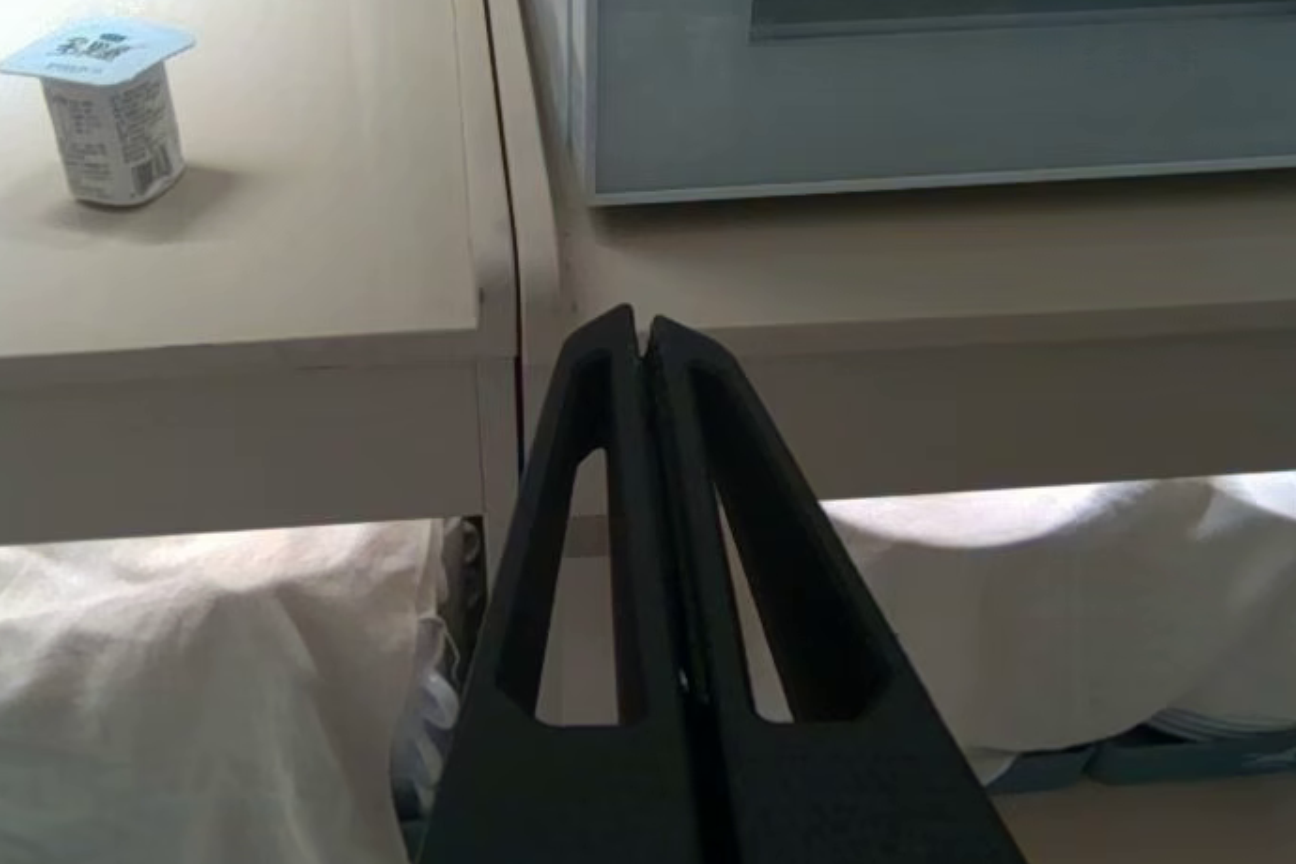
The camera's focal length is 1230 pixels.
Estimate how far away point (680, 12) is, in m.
0.46
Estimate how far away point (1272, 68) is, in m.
0.50
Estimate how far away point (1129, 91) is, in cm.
49.6
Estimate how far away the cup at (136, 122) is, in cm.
49.8
